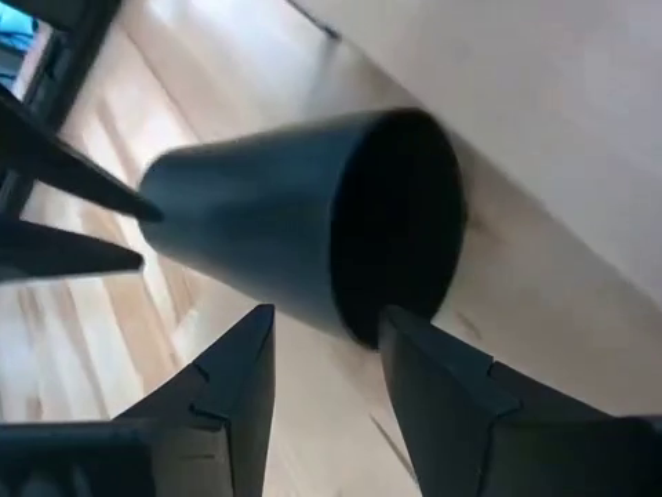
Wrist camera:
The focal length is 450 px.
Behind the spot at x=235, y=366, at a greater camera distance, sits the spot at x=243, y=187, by 7.1 cm.
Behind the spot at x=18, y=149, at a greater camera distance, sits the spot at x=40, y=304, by 27.6 cm.
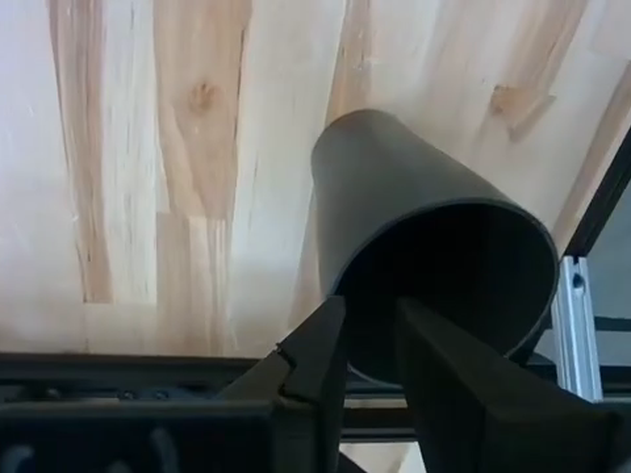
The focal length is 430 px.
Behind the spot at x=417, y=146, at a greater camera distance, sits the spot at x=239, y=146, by 6.6 cm.
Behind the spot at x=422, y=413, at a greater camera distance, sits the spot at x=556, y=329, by 22.7 cm.
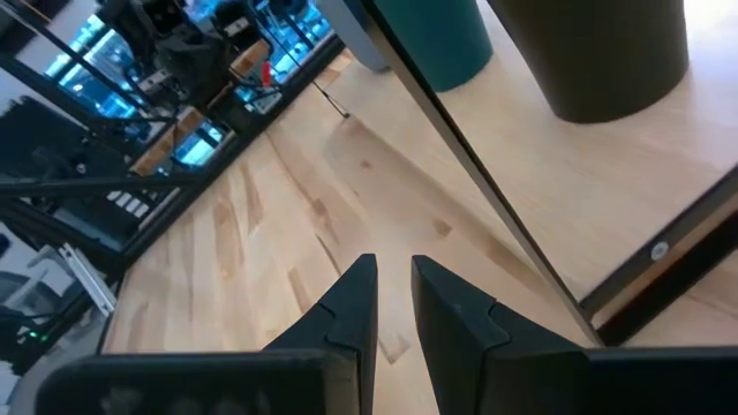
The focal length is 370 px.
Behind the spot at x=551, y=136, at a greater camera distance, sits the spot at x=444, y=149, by 5.2 cm.
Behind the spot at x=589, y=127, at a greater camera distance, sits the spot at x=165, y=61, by 28.8 cm.
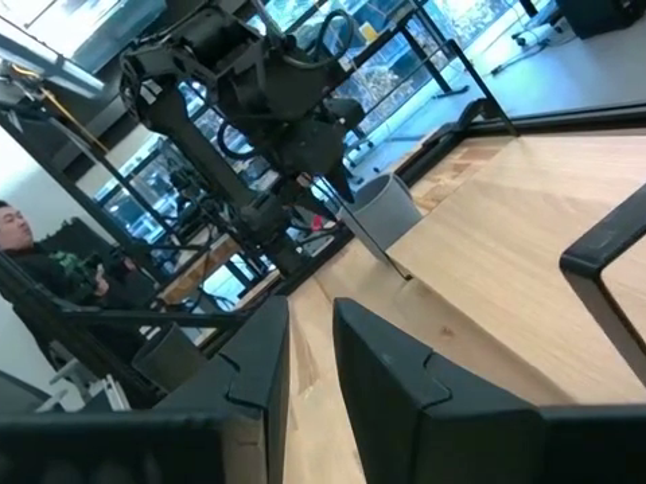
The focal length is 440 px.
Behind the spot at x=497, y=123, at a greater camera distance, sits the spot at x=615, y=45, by 223.0 cm.
